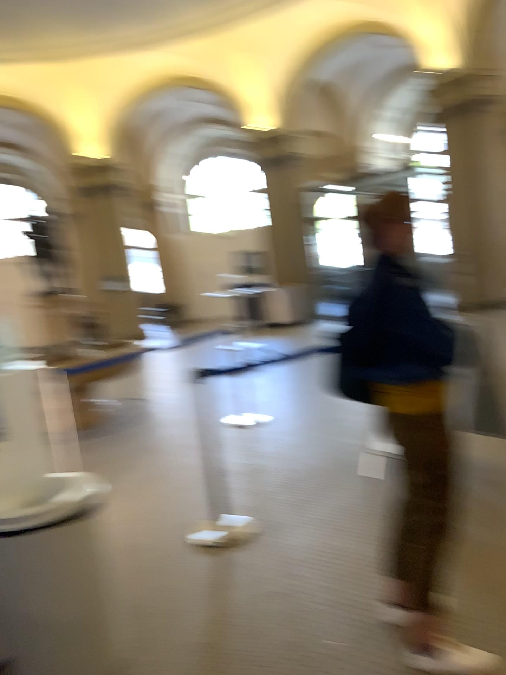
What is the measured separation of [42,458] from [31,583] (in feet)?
2.17

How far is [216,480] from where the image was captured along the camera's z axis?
4043mm

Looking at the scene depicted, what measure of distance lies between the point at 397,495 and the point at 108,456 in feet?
10.6

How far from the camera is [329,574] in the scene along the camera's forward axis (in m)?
2.61

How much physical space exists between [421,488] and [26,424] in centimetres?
171

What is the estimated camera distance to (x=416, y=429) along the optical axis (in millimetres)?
1895

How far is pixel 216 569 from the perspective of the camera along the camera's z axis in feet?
9.22

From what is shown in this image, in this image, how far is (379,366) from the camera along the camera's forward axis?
6.36ft

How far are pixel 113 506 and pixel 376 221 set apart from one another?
108 inches

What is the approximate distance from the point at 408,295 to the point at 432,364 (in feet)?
0.81

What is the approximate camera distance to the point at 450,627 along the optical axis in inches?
87.7

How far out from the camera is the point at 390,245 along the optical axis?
1.92 metres

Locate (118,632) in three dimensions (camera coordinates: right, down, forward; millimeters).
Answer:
(-569, 1249, 2371)

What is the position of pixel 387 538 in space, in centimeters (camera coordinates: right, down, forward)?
(53, 81, 225)

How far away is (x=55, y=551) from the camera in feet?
6.70

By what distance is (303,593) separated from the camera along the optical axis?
2500 millimetres

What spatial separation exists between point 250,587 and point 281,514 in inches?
29.7

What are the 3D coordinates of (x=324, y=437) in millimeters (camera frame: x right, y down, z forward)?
(586, 853, 4711)
